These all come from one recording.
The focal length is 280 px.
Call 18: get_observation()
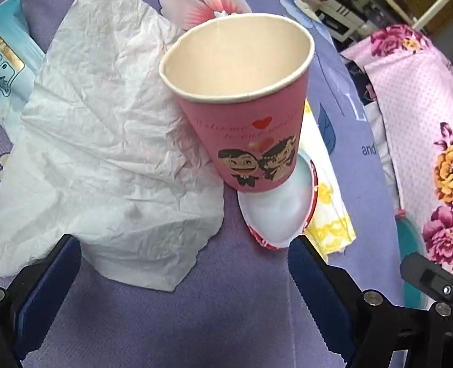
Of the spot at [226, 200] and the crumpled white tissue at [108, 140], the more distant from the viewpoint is the spot at [226, 200].
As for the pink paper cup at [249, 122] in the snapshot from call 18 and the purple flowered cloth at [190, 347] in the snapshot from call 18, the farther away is the purple flowered cloth.
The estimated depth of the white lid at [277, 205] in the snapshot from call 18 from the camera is 7.1 in.
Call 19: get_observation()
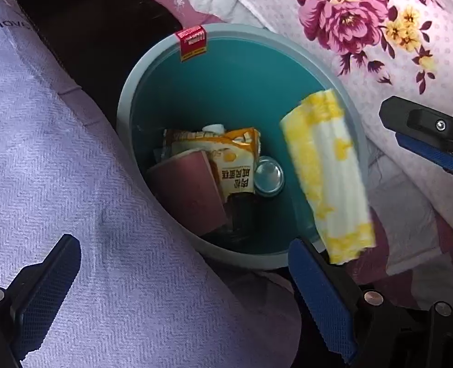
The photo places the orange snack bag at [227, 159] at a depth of 13.2 in.
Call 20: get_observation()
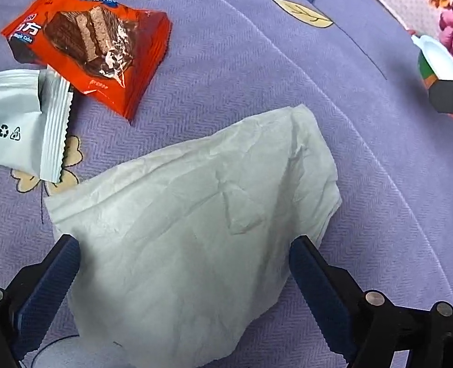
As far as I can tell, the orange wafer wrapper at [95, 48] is 4.7 in from the camera.
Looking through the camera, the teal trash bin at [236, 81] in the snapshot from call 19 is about 12.8 in away.
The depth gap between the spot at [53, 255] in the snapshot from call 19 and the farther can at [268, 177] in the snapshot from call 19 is 11.7 in.
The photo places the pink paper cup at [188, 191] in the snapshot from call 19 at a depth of 11.7 in.
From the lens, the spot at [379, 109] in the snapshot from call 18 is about 25.3 in away.
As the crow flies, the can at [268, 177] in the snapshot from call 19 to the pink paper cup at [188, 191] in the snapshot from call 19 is 5.2 in.
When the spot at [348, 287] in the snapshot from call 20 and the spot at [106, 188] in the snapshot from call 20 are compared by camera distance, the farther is the spot at [106, 188] in the snapshot from call 20.
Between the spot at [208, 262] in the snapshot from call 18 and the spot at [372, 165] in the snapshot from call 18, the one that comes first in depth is the spot at [208, 262] in the snapshot from call 18.
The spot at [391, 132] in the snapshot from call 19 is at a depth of 12.5 in.
